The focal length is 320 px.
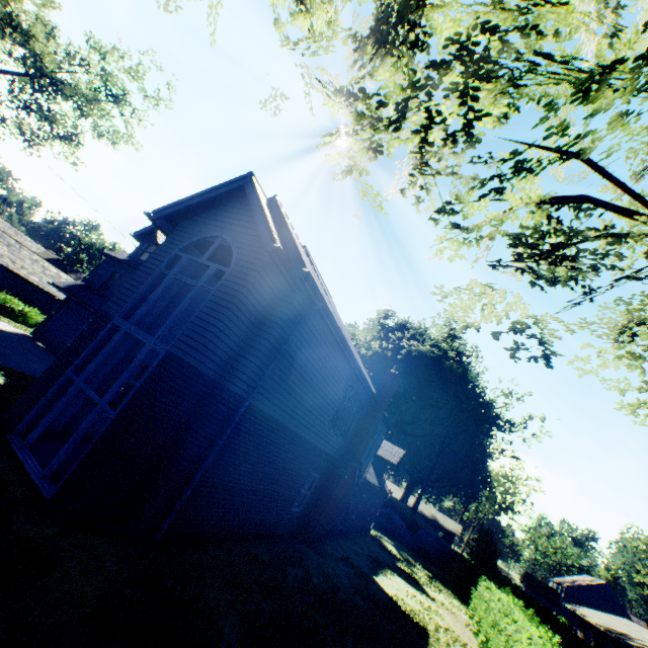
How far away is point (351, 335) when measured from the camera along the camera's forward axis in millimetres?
66688

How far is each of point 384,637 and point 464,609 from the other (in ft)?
53.3

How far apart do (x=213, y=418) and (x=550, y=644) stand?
13.7 metres

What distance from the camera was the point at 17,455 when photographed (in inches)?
281

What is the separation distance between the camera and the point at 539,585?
61.2m

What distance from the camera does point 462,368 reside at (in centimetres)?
4781

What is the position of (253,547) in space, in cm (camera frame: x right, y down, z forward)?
(-215, 682, 989)

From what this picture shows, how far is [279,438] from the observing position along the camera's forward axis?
33.7ft

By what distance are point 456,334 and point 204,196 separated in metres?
48.0

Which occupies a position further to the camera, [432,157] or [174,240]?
[174,240]

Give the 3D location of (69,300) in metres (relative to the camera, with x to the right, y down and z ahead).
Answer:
(-16.93, -1.58, 21.55)

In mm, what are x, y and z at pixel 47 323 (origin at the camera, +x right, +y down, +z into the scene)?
(-17882, -33, 20922)

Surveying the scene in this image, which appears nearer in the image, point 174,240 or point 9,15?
point 174,240

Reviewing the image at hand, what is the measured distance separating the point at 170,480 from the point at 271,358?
3.52 m

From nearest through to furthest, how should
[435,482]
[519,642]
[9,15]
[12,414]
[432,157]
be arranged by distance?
[432,157], [12,414], [519,642], [9,15], [435,482]

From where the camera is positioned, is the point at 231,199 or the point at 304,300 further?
the point at 231,199

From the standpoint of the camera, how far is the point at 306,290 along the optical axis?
28.9 feet

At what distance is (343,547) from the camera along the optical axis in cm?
1666

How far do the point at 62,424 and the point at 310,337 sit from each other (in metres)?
7.37

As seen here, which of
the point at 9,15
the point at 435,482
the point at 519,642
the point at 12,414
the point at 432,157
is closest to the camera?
the point at 432,157

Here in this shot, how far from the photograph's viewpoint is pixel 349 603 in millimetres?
10570

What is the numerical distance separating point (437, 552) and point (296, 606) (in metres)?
34.3

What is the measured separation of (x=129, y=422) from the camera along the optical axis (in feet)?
22.2
